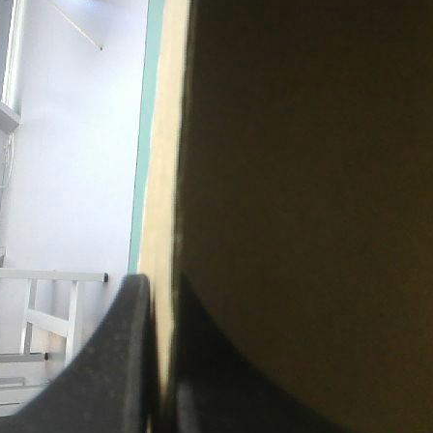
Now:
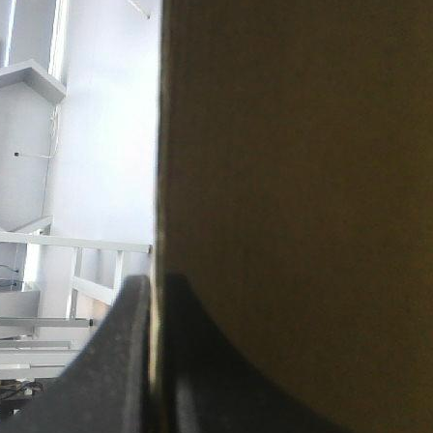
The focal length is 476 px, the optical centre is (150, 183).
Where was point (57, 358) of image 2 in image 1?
[11, 395]
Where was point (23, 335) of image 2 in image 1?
out of view
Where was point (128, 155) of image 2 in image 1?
[83, 183]
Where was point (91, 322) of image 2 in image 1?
[46, 356]
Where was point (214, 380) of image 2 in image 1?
on the gripper
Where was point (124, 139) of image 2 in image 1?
[78, 168]
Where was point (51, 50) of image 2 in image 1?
[4, 80]
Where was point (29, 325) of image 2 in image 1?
out of view
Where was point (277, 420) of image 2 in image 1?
on the gripper
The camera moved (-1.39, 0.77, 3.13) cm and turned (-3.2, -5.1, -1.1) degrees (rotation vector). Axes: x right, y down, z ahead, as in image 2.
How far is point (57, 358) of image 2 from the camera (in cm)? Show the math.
Same point in image 1: (11, 395)
Lens distortion: small
Corrected for the turn = (11, 395) rotated by (3.2, 5.1, 1.1) degrees = (55, 358)
Shift in x = 55 - 57 = -2 px, too small to triangulate
Depth ~ 260.7 cm
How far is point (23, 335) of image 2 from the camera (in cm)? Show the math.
Same point in image 1: out of view, so can't triangulate
Depth ~ 354.6 cm
